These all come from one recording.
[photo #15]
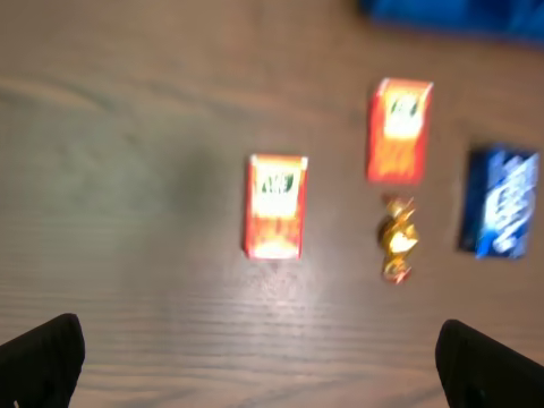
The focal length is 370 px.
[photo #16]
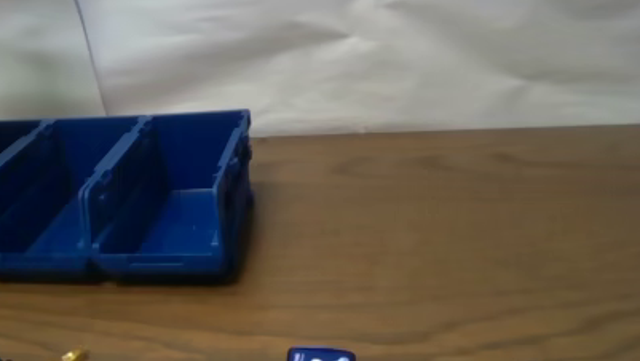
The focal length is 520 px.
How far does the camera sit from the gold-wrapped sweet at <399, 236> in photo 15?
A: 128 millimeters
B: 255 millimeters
B: 255 millimeters
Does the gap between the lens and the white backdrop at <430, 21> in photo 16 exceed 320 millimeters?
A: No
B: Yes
B: Yes
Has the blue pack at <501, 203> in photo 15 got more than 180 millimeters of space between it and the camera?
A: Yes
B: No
A: Yes
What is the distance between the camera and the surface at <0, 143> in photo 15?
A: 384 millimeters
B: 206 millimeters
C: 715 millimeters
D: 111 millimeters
B: 206 millimeters
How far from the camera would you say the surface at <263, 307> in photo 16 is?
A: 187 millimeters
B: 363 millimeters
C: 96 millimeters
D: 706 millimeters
B: 363 millimeters
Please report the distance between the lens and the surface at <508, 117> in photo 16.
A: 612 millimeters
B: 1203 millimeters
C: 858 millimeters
A: 612 millimeters
